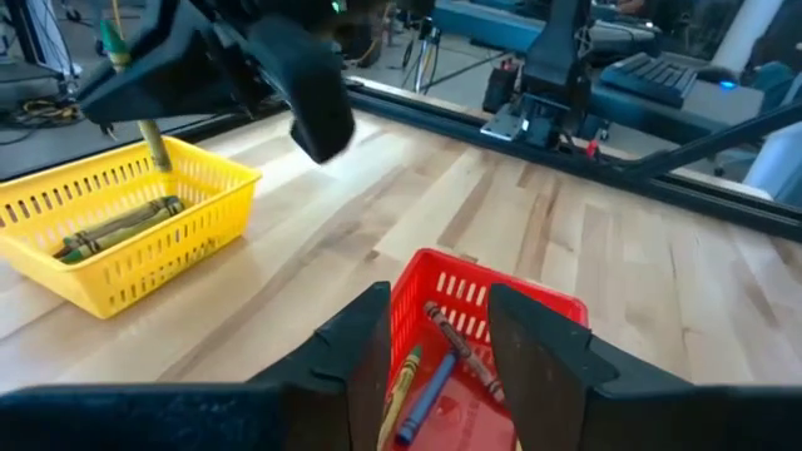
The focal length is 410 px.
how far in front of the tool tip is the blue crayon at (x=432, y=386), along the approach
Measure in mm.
100 mm
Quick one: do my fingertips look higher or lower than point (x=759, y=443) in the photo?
Higher
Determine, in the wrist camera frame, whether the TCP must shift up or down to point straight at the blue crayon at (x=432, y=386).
Down
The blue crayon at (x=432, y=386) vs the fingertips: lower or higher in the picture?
Lower
